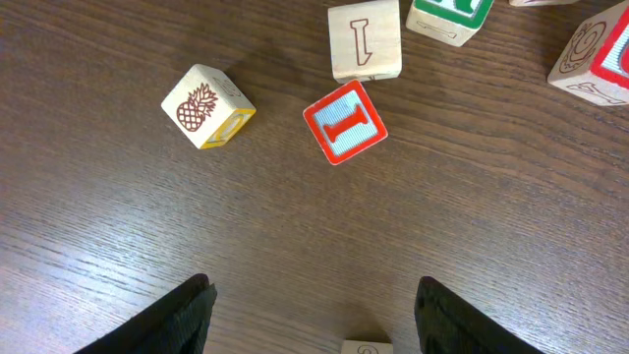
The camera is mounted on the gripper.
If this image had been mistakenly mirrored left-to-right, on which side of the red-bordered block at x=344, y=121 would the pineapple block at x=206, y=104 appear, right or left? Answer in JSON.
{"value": "right"}

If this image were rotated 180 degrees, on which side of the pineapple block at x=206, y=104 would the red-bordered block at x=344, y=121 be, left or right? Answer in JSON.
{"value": "left"}

